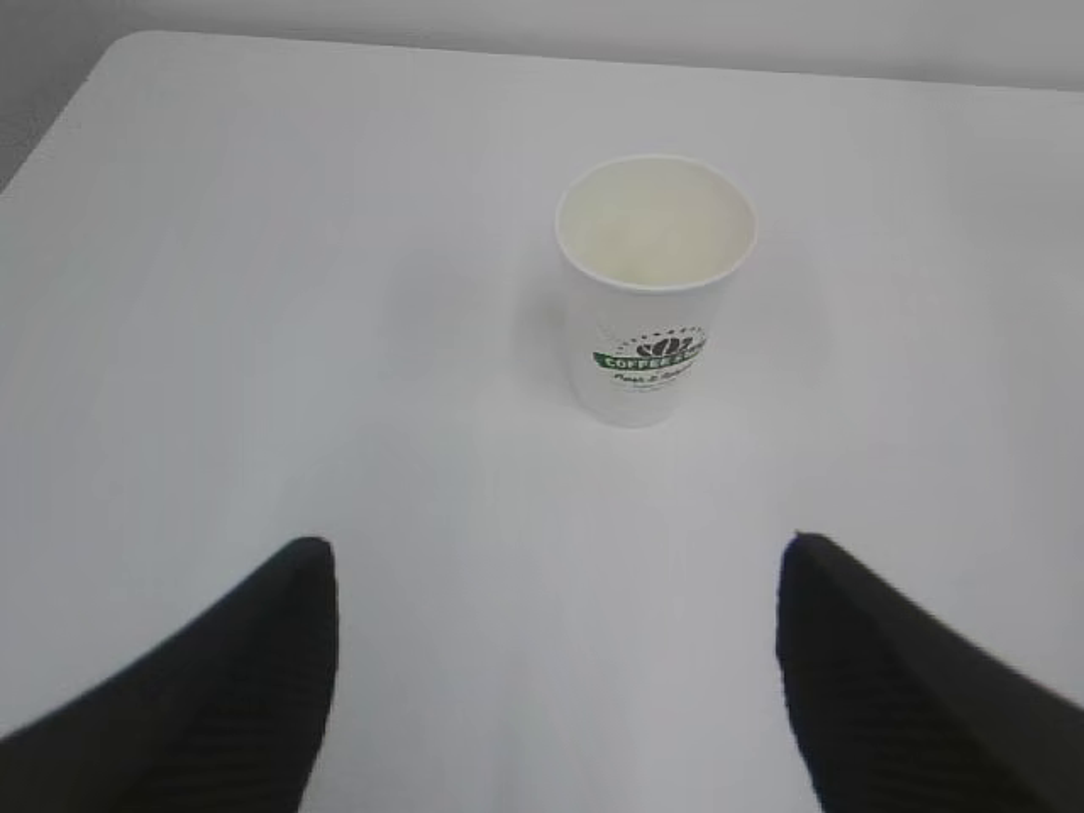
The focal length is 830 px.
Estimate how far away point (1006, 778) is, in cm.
6.6
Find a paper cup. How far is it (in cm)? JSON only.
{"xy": [652, 227], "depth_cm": 40.7}
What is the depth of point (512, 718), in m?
0.339
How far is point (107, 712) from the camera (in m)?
0.075
